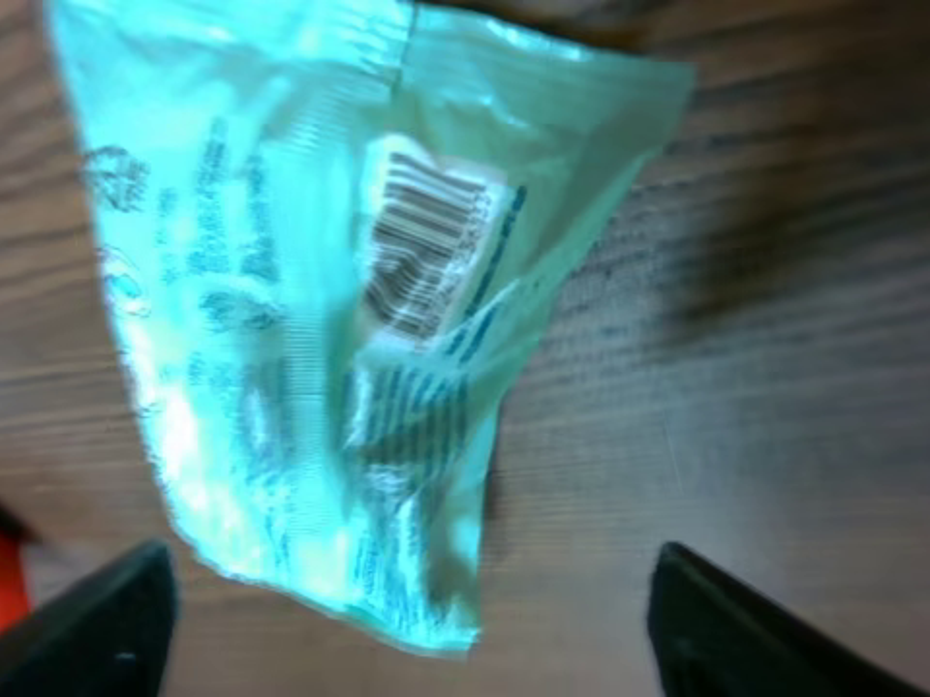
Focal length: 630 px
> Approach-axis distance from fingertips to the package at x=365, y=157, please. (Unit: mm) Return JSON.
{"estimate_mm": 14}
